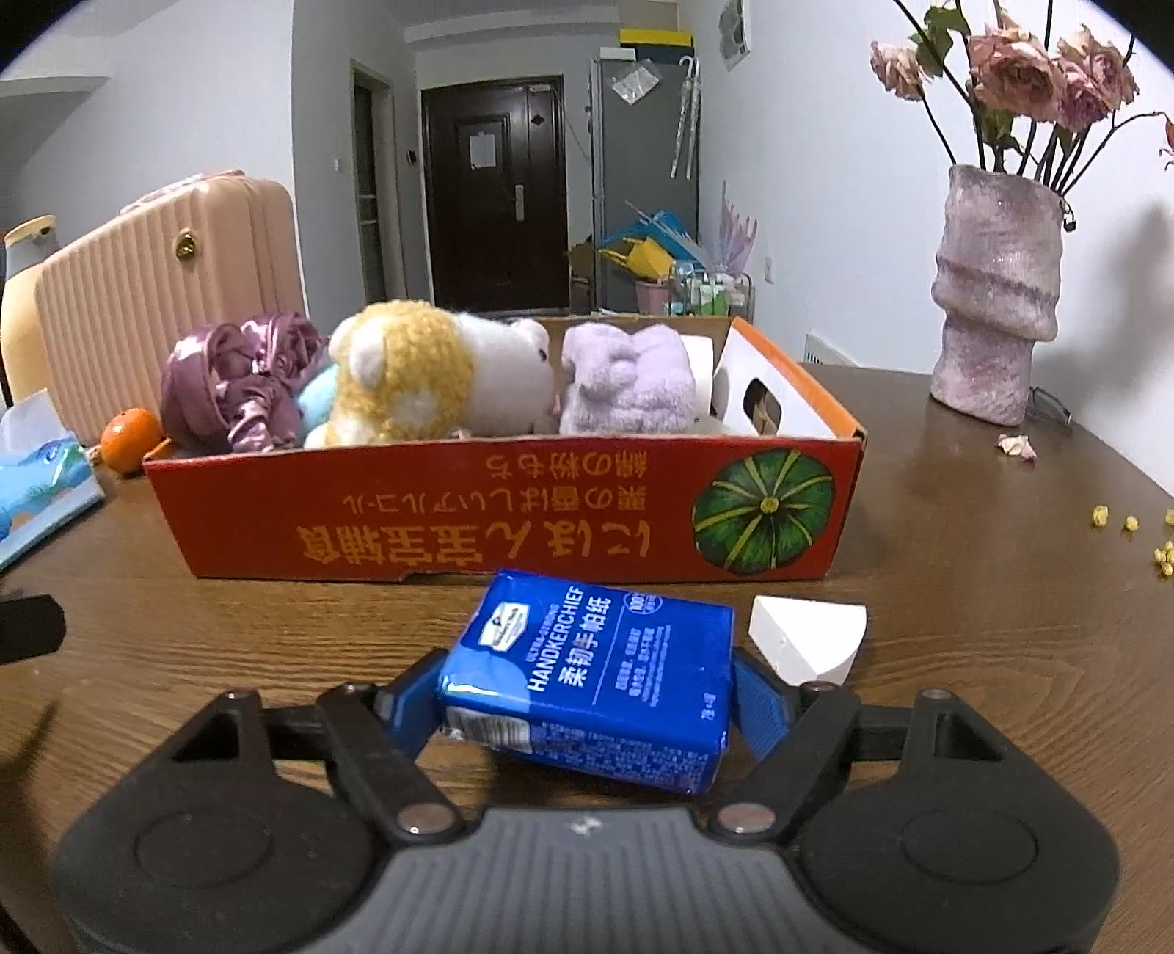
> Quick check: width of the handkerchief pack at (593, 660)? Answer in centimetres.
6.7
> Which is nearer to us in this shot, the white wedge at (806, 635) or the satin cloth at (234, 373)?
white wedge
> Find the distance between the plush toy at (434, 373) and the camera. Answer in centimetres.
20.9
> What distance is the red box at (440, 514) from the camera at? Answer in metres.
0.212
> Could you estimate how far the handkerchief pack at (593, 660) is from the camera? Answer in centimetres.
12.6
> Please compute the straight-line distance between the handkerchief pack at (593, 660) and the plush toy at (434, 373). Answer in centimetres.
14.0
